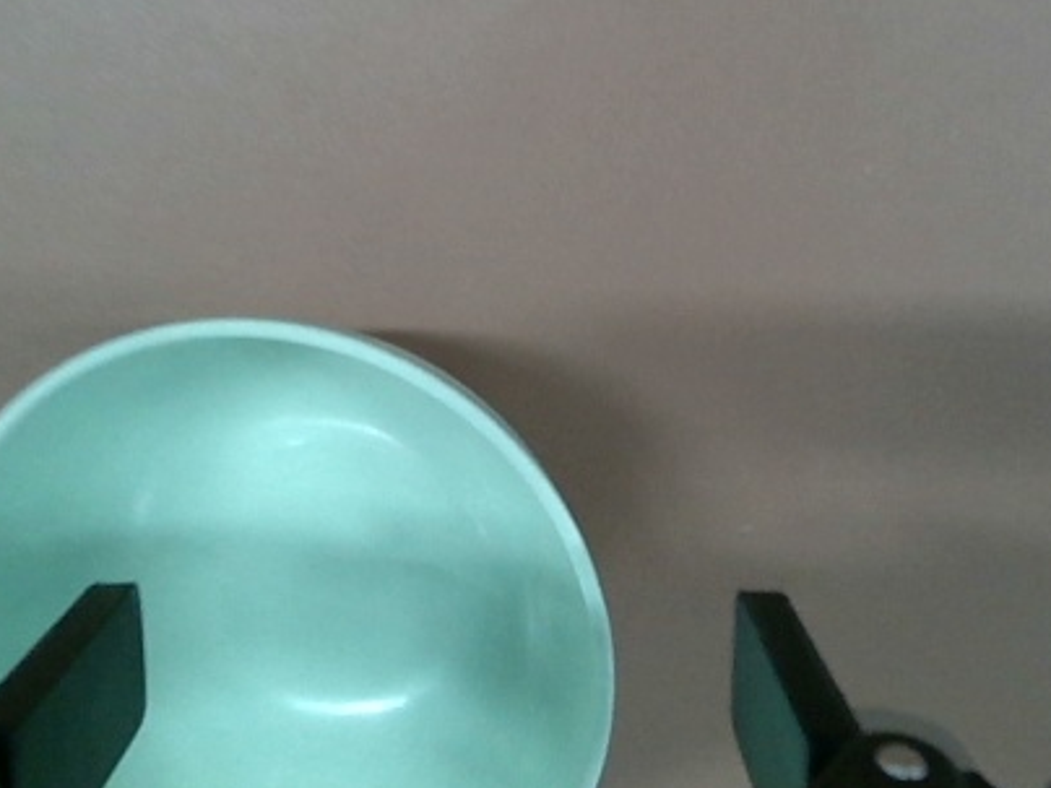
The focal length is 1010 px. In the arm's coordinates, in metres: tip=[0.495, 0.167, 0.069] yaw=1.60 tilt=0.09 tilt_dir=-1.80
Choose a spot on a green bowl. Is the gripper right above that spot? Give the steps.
Green bowl: pixel (378, 633)
Where the gripper would land: (488, 486)
Gap right in the picture ≈ -0.028 m
Gap up in the picture ≈ -0.040 m
Picture right, in the arm's axes = (cos(yaw), sin(yaw)) = (cos(1.60), sin(1.60)) = (-0.029, 1.000)
Picture up, in the arm's axes = (-sin(yaw), cos(yaw)) = (-1.000, -0.029)
Move = gap right × picture right + gap up × picture up = -0.028 × (-0.029, 1.000) + (-0.040) × (-1.000, -0.029) = (0.041, -0.027) m
Goal = tip + move = (0.495, 0.167) + (0.041, -0.027) = (0.536, 0.140) m
Length of the move = √(0.041² + (-0.027)²) = 0.049 m
Lined up (within 0.02 m)? 0.049 ≥ 0.02, so no
